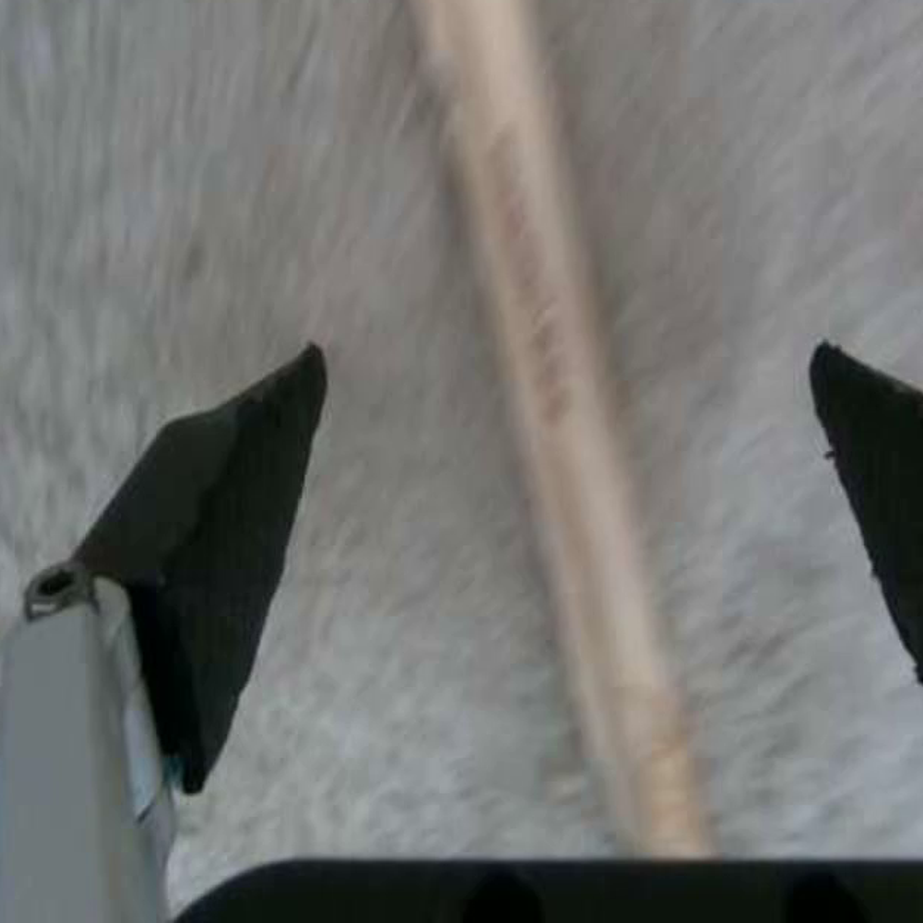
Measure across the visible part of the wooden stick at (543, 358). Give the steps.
True span ~ 1.8 cm
Edges: (502, 367), (600, 347)
Span in pixels = sqrt((600 - 502)**2 + (367 - 347)**2) = 100 px
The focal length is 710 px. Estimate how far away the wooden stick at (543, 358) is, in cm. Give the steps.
Distance from the camera = focal length * true span / span in pixels = 710 * 1.8 / 100 = 12.8 cm
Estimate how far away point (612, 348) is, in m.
0.132
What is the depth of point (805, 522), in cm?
14.7
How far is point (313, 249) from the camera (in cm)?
12.2
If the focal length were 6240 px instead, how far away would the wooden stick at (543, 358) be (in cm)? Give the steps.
Distance from the camera = focal length * true span / span in pixels = 6240 * 1.8 / 100 = 112.3 cm
